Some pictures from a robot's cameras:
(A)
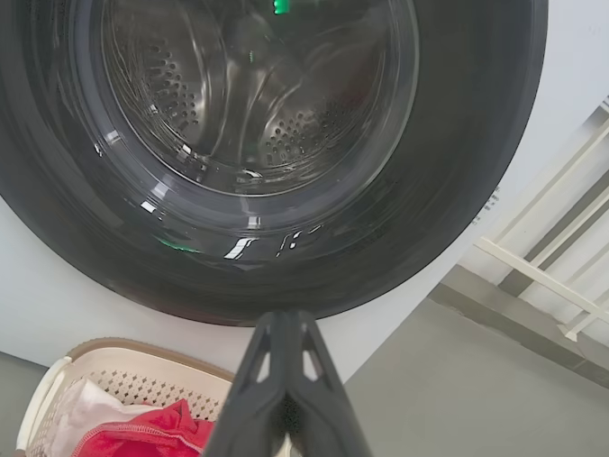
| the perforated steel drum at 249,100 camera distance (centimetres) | 42.9 |
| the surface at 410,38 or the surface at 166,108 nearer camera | surface at 410,38 |
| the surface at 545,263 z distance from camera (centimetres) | 164.8 |
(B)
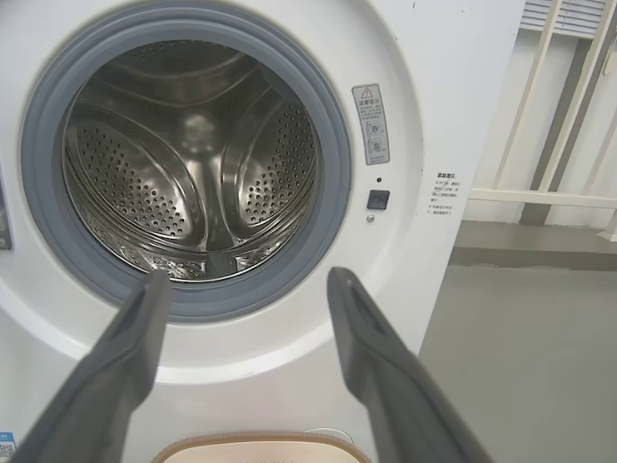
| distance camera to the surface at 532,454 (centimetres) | 76.0 |
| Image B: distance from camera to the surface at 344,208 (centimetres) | 44.7 |
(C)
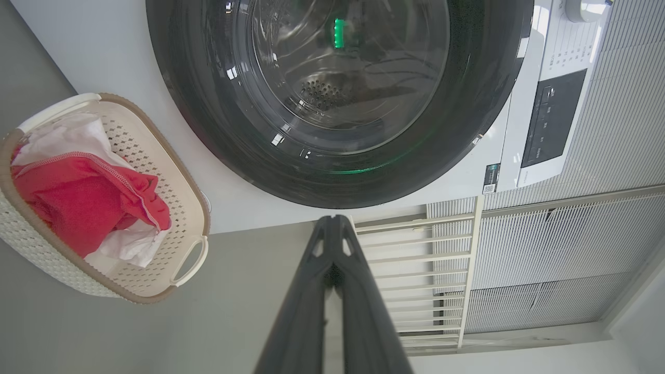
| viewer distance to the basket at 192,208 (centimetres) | 49.3 |
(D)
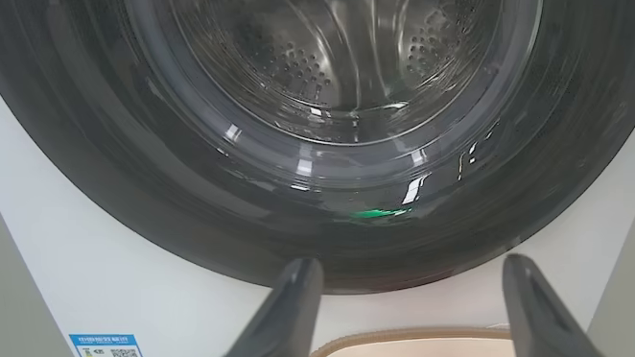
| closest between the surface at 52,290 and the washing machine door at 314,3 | washing machine door at 314,3 |
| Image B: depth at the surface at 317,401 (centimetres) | 53.9 |
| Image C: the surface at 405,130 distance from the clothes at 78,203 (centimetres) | 47.1 |
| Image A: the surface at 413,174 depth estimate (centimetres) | 40.6 |
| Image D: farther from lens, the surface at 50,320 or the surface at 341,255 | surface at 50,320 |
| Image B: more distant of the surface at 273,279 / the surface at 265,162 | surface at 265,162 |
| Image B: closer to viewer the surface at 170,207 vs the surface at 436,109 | surface at 436,109 |
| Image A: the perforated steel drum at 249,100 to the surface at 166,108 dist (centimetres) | 8.2 |
